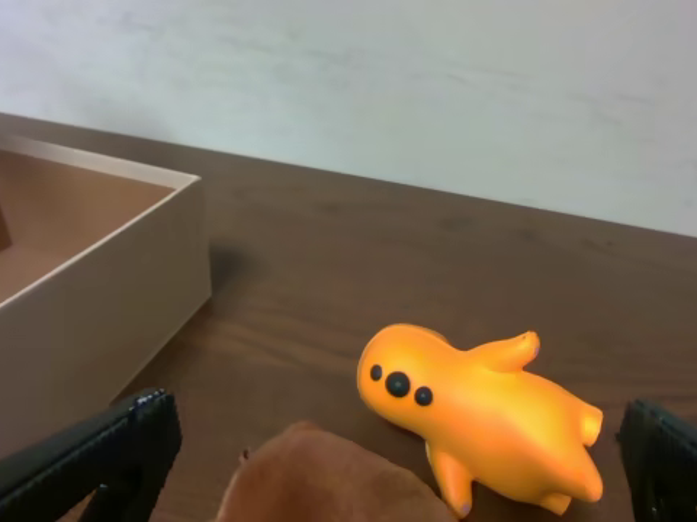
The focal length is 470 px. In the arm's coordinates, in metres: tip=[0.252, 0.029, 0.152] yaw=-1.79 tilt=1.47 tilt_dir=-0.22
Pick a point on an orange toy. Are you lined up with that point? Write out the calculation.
Orange toy: pixel (492, 408)
Going straight down, the gripper lands: below the picture
Error right in the picture ≈ 0.058 m
Error up in the picture ≈ 0.106 m
Picture right, in the arm's axes = (cos(yaw), sin(yaw)) = (cos(-1.79), sin(-1.79)) = (-0.217, -0.976)
Picture up, in the arm's axes = (-sin(yaw), cos(yaw)) = (0.976, -0.217)
Move = error right × picture right + error up × picture up = 0.058 × (-0.217, -0.976) + 0.106 × (0.976, -0.217) = (0.091, -0.080) m
Target = tip + move = (0.252, 0.029) + (0.091, -0.080) = (0.343, -0.051) m
Distance to move = √(0.091² + (-0.080)²) = 0.121 m
Lined up (within 0.02 m)? 0.121 ≥ 0.02, so no
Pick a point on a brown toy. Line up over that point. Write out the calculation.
Brown toy: pixel (334, 479)
Going straight down, the gripper lands: below the picture
Error right in the picture ≈ -0.017 m
Error up in the picture ≈ 0.056 m
Picture right, in the arm's axes = (cos(yaw), sin(yaw)) = (cos(-1.79), sin(-1.79)) = (-0.217, -0.976)
Picture up, in the arm's axes = (-sin(yaw), cos(yaw)) = (0.976, -0.217)
Move = error right × picture right + error up × picture up = -0.017 × (-0.217, -0.976) + 0.056 × (0.976, -0.217) = (0.058, 0.004) m
Target = tip + move = (0.252, 0.029) + (0.058, 0.004) = (0.310, 0.033) m
Distance to move = √(0.058² + 0.004²) = 0.058 m
Lined up to begin with (within 0.02 m)? 0.058 ≥ 0.02, so no
